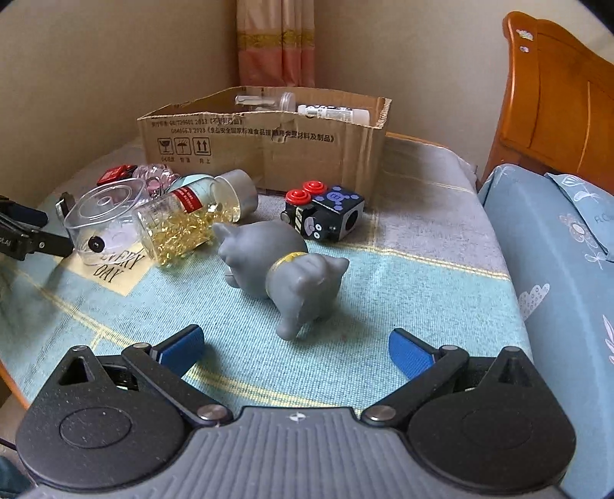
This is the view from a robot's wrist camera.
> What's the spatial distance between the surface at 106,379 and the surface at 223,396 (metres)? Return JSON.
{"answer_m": 0.074}
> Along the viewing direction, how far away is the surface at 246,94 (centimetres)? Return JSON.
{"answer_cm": 43.0}
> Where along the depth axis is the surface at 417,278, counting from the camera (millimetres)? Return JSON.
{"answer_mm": 191}
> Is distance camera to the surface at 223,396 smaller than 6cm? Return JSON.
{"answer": false}
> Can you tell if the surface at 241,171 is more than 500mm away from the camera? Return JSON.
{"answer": false}
